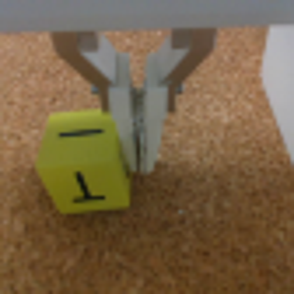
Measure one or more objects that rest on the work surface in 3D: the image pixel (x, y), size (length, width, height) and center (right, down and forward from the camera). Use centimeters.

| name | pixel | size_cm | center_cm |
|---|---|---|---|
| yellow cube | [82, 166] | [3.6, 3.6, 4.1] | [-2.7, 0.7, 17.1] |

